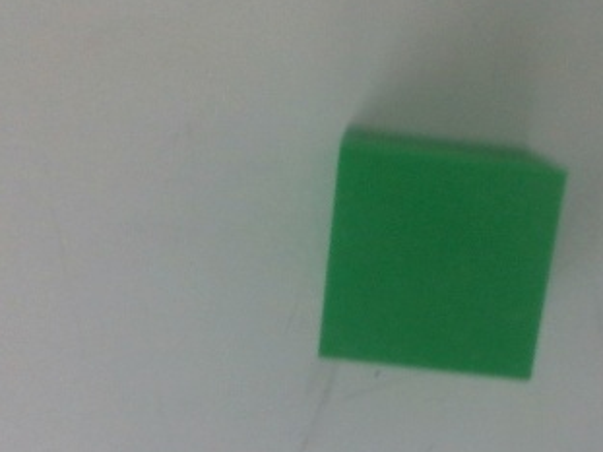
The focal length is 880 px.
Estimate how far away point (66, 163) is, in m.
0.23
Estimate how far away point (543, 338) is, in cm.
24.8
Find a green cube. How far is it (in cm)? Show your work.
Position in the image: (444, 218)
Opposite edges: (330, 241), (548, 269)
Size in pixels = √((548 - 330)² + (269 - 241)²) = 220 px
Real size ≈ 5.0 cm
Depth = focal length · real size / size in pixels = 880 · 5.0 / 220 = 20.0 cm
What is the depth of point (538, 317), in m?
0.20
